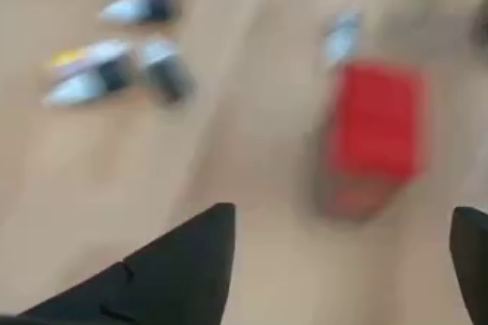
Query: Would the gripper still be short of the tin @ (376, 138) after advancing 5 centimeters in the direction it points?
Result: Yes.
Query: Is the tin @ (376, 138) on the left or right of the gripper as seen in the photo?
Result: Right for the tin @ (376, 138).
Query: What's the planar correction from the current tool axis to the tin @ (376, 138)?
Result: You'd move 2.3 centimeters right and 2.7 centimeters down.
